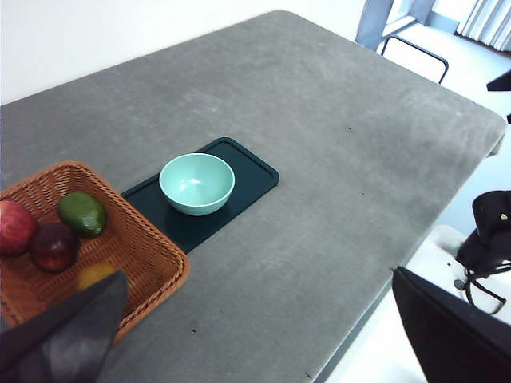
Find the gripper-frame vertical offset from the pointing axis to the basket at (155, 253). The gripper should go 18.9 centimeters down.
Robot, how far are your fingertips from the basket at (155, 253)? Looks like 42.0 centimeters.
